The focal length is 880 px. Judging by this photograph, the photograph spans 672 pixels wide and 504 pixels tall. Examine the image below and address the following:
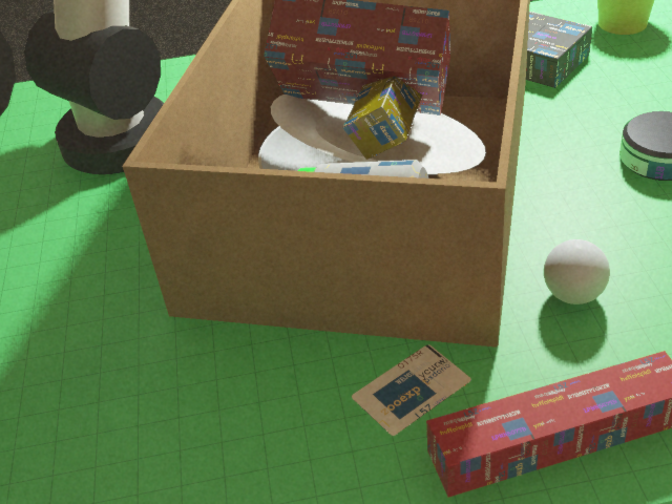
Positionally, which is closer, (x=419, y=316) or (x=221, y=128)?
(x=419, y=316)

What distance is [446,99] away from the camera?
3.412 feet

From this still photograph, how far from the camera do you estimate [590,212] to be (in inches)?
34.05

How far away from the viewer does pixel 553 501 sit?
629 millimetres

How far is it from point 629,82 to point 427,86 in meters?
0.359

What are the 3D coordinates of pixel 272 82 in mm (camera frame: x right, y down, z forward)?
(-75, -201, 1039)

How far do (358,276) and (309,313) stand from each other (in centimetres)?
6.9

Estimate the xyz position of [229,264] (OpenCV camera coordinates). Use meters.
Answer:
(-0.090, 0.010, 0.746)

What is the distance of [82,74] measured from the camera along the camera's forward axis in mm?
905

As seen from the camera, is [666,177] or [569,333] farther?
[666,177]

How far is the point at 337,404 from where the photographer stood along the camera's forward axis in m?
0.714

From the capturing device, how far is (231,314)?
2.589ft

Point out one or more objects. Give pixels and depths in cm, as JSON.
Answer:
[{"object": "box", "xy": [358, 48], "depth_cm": 78.9}, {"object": "can", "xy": [664, 145], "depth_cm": 87.9}, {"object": "ball", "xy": [576, 271], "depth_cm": 73.6}]

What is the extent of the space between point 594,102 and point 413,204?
0.449 meters

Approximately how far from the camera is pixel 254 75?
97.3 centimetres

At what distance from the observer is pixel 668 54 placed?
1078mm

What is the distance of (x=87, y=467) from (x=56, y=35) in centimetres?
47.6

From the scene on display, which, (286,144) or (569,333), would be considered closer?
(569,333)
